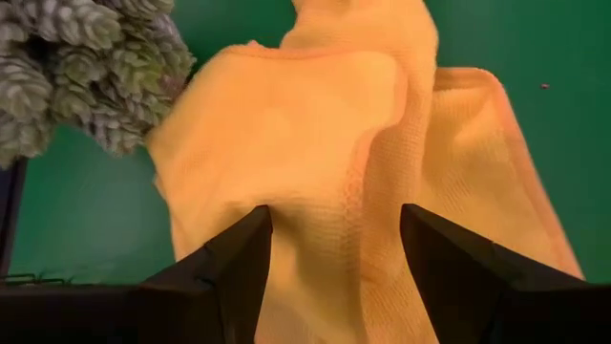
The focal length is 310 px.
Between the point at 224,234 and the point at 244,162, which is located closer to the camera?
the point at 224,234

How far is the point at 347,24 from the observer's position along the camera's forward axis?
16.0cm

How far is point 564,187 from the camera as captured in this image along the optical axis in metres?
0.160

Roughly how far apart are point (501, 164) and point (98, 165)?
0.832ft

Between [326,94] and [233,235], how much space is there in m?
0.087

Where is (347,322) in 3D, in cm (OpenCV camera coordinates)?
(1.7, 6.0, 12.2)

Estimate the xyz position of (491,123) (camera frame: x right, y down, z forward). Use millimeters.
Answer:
(84, -22, 138)

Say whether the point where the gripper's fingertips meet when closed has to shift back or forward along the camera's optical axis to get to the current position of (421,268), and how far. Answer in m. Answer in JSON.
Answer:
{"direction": "back", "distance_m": 0.020}

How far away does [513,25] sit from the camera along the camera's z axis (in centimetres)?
17.7

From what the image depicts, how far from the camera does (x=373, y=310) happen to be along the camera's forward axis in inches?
5.26

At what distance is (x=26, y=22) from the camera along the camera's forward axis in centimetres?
10.6

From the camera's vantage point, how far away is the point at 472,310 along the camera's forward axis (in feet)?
0.219

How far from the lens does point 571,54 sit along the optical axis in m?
0.169

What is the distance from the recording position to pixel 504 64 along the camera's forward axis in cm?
17.5

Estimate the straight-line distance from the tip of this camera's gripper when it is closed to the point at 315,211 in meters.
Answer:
0.008

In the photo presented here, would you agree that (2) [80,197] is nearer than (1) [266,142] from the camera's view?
No

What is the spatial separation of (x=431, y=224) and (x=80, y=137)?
251 millimetres

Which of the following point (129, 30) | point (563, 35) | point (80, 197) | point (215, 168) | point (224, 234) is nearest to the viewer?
point (224, 234)

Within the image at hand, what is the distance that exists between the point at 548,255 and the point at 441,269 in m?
0.103

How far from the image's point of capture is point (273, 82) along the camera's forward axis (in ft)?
0.510

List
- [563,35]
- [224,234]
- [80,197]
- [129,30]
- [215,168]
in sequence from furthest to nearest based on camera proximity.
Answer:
[80,197] → [563,35] → [215,168] → [129,30] → [224,234]

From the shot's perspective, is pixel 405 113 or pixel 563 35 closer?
pixel 405 113

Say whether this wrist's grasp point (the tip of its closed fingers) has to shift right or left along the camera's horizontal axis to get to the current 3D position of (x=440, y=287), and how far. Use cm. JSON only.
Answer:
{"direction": "right", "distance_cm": 2.5}

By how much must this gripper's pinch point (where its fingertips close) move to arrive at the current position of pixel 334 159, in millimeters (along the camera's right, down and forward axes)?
(1, -23, 11)

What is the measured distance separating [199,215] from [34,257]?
17.2 cm

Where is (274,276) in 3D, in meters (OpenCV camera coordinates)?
(-0.013, 0.045, 0.132)

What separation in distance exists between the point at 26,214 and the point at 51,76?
170mm
